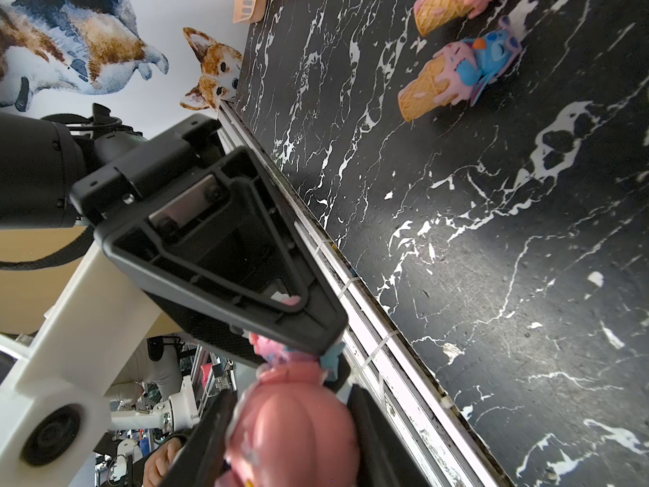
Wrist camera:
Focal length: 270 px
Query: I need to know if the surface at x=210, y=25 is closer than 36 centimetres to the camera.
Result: no
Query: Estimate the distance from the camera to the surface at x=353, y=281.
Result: 32.5 centimetres
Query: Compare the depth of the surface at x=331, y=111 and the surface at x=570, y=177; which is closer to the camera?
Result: the surface at x=570, y=177
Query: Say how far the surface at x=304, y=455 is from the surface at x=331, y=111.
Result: 33.9 centimetres
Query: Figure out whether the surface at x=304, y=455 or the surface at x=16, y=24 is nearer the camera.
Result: the surface at x=304, y=455
